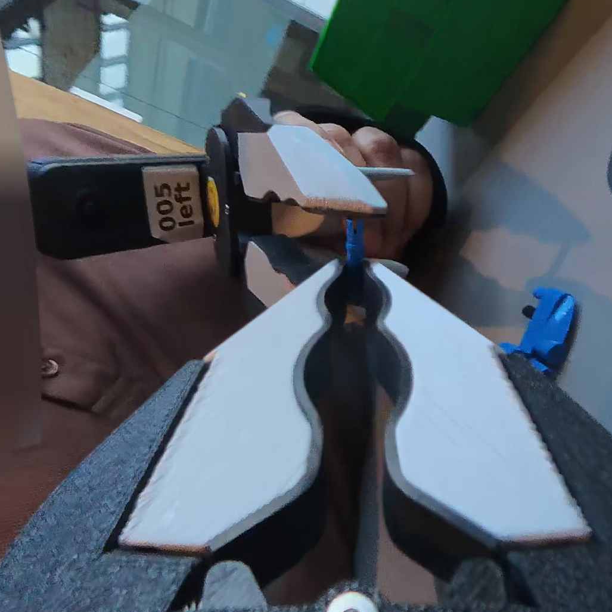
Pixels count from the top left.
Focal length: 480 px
> please estimate depth for the spot at pixel (x=176, y=88)
(Unit: cm) Roughly is fine.
407
> I'd like the distance from the camera to the small blue pin located at (x=354, y=238). (Unit: cm) Roughly is fine.
14
> Which is nearer in depth, the spot at pixel (x=334, y=201) or the spot at pixel (x=564, y=251)?
spot at pixel (x=334, y=201)
> Let me know the depth of the spot at pixel (x=488, y=243). (Unit: cm) Roughly is fine.
22
> How far are the small blue pin located at (x=354, y=238) and the spot at pixel (x=564, y=251) from each other? (Unit: cm) Roughly is fine.
9
> is the camera less than 7 centimeters away from the spot at pixel (x=382, y=609)
Yes or no?
yes
> distance from the spot at pixel (x=382, y=609) to the spot at pixel (x=334, y=201)? (Unit: cm) Roughly is fine.
11
> Which sits further from the lens, the spot at pixel (x=400, y=579) or the spot at pixel (x=158, y=22)?
spot at pixel (x=158, y=22)
